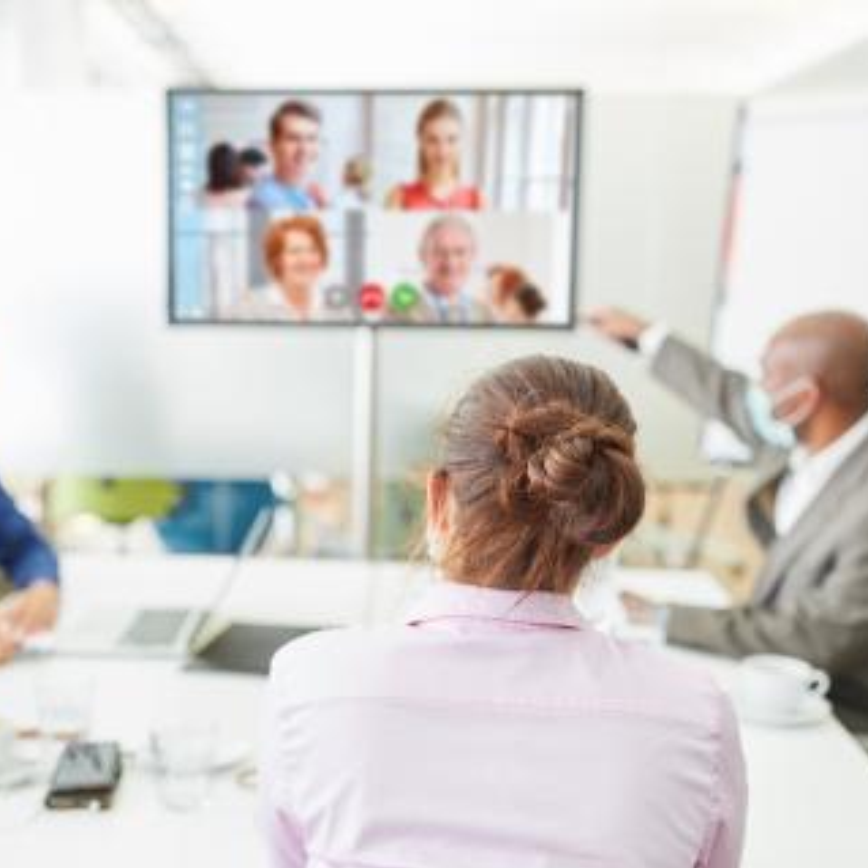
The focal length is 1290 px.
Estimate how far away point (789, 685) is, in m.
1.784
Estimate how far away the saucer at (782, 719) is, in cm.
178.7
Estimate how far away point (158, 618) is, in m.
2.164
